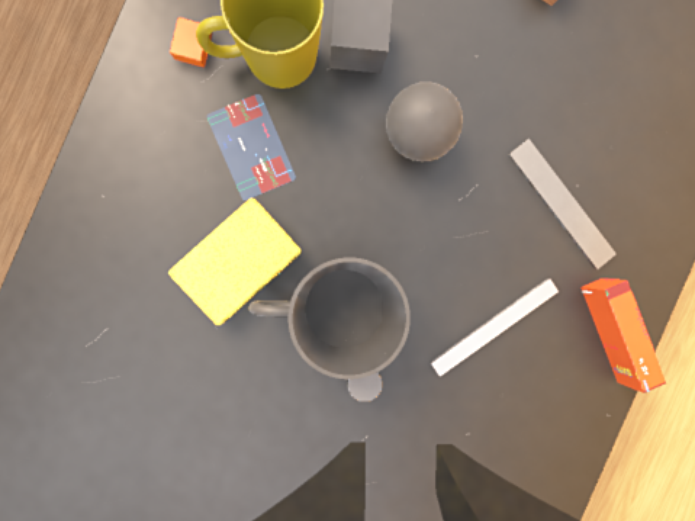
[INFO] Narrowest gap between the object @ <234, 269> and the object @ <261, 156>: 0.4 cm
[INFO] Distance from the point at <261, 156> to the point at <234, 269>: 11.0 cm
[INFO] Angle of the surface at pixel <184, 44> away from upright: 90 degrees
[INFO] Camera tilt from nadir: 3 degrees
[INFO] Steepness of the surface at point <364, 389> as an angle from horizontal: 0 degrees
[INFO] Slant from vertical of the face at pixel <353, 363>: 5 degrees
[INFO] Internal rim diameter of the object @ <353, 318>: 8.9 cm
